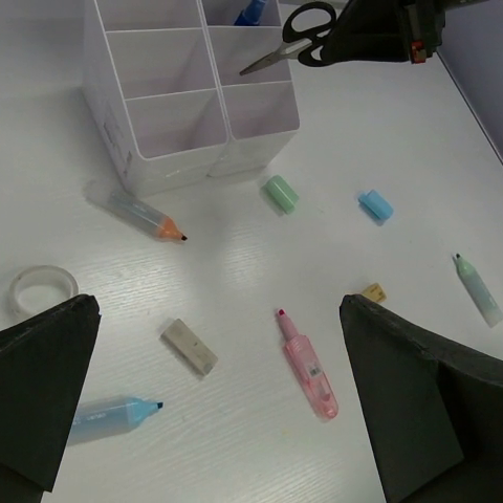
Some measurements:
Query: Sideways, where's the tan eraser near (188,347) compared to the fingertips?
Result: Looks like 0.035 meters left.
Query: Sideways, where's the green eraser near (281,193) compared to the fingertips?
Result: Looks like 0.060 meters right.
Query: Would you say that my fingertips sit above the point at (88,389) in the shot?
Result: Yes.
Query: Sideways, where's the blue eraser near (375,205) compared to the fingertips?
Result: Looks like 0.187 meters right.
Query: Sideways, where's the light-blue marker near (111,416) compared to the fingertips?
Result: Looks like 0.091 meters left.
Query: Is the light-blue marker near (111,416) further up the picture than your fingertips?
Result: No.
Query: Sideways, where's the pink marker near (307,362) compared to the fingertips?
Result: Looks like 0.078 meters right.
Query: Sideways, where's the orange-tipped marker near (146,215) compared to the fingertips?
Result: Looks like 0.079 meters left.
